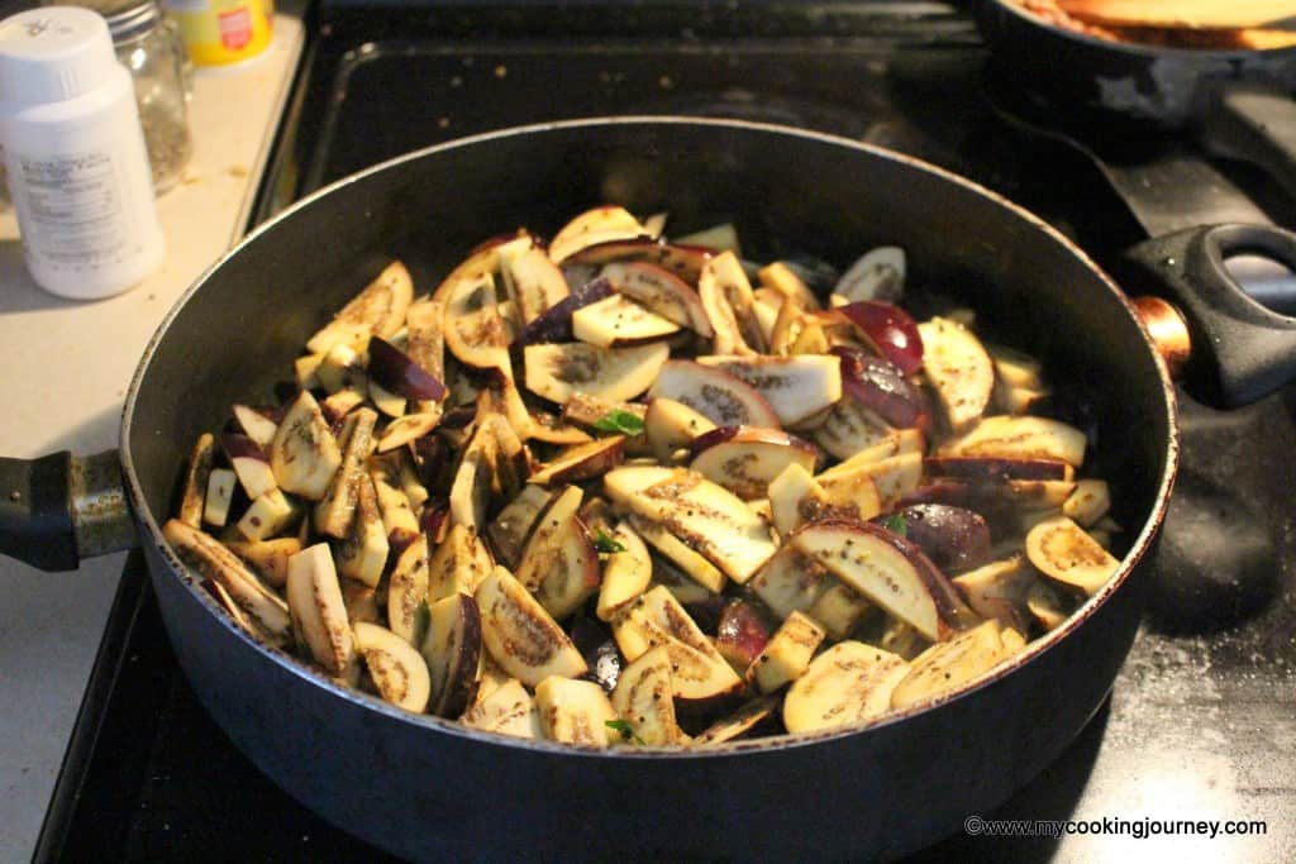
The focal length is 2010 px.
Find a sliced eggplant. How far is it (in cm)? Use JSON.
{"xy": [884, 572], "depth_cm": 59.3}
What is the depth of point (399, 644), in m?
0.590
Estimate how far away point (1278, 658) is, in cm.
65.4
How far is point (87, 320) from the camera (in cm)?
77.4
